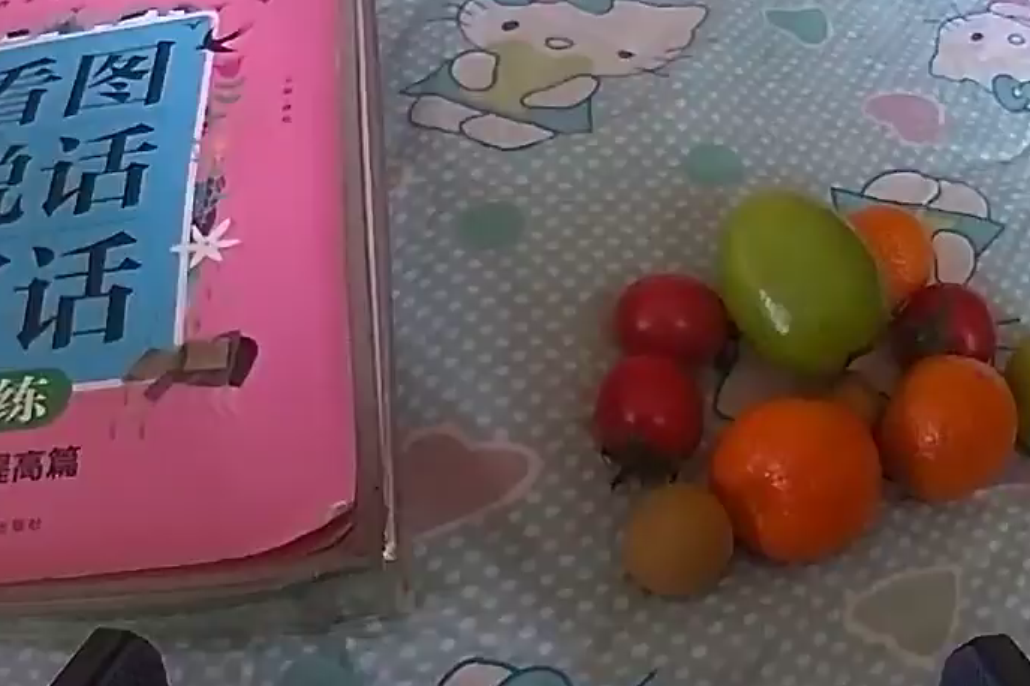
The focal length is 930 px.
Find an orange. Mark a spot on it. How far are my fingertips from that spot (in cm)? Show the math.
Where the fingertips would meet: pixel (560, 615), depth ≈ 13.1 cm
Orange: pixel (800, 460), depth ≈ 21.6 cm
Forward = object depth − fingertip depth = 21.6 − 13.1 = 8.5 cm
Right of the fingertips ≈ 5.7 cm
Down from the fingertips ≈ -1.4 cm
Distance = √(forward² + right² + down²) = √(8.5² + 5.7² + (-1.4)²) = 10.3 cm
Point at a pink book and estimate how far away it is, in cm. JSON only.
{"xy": [42, 318], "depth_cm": 23.7}
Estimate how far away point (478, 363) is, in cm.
24.9
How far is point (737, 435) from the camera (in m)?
0.22
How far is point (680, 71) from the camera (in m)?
0.33
